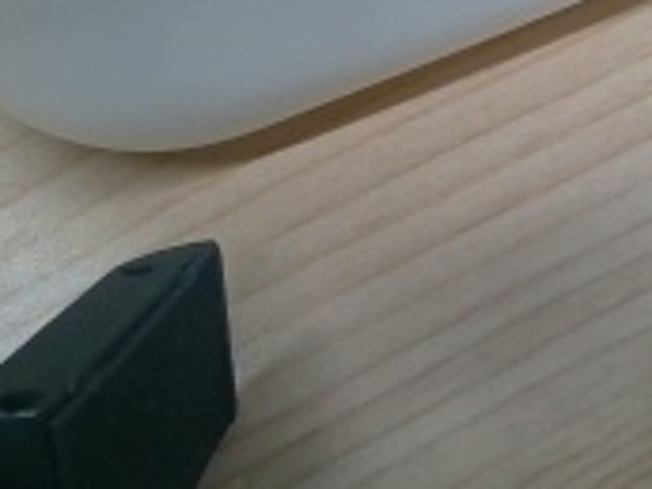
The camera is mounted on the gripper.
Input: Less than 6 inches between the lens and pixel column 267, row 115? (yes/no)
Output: yes
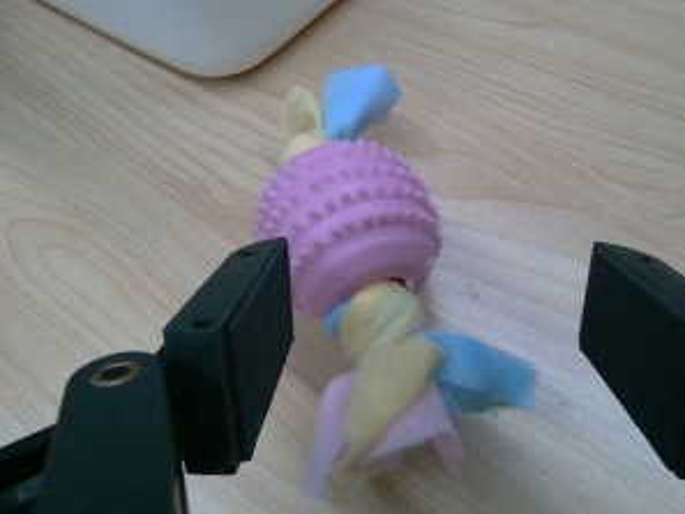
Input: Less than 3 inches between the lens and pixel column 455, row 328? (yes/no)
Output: no
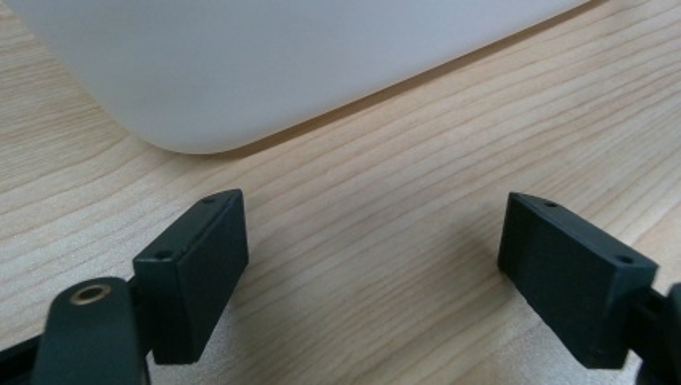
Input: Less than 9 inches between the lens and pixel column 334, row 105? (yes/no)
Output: yes
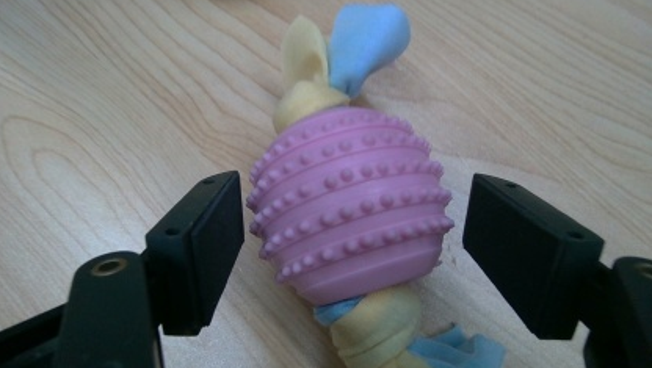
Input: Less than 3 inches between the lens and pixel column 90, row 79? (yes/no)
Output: no
